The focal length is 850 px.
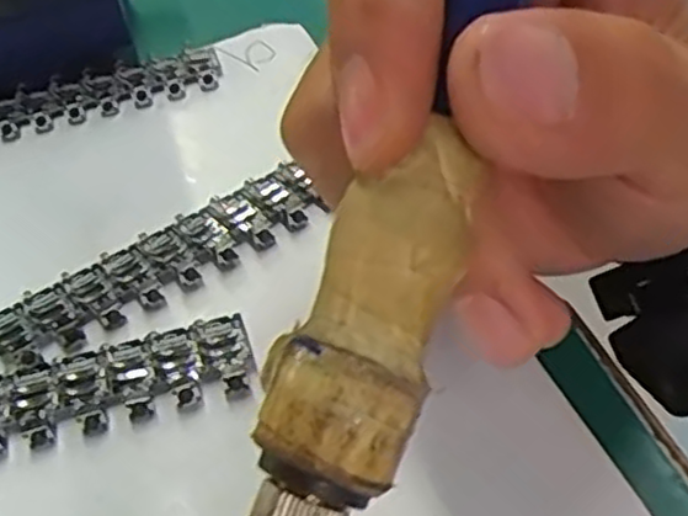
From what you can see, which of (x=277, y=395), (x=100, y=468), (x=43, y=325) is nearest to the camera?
(x=277, y=395)

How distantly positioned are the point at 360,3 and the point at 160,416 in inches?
4.24

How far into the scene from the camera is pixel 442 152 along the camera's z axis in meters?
0.120

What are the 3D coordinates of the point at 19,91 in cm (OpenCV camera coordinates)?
(-10.6, -5.4, 27.2)

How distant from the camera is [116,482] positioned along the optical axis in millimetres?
177

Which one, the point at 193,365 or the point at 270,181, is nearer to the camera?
the point at 193,365

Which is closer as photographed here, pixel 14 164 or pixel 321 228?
pixel 321 228

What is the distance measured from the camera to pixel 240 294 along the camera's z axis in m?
0.211

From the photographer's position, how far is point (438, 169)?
11.9cm

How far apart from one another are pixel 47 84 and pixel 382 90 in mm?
194

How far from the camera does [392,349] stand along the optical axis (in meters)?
0.117

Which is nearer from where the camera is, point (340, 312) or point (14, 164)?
point (340, 312)

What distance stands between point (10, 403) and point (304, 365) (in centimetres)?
10.1

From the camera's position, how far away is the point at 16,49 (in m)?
0.269

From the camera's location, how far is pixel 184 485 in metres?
0.176

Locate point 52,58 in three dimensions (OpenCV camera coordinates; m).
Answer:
(-0.096, -0.066, 0.276)

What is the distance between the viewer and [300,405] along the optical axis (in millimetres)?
114

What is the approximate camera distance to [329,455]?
0.368 ft

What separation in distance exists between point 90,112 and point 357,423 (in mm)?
190

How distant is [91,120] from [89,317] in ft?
0.284

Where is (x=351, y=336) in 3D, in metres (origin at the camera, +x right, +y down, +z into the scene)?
(0.001, 0.011, 0.117)

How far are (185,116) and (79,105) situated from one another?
0.110 feet

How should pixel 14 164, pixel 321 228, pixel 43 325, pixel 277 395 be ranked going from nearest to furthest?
pixel 277 395 < pixel 43 325 < pixel 321 228 < pixel 14 164
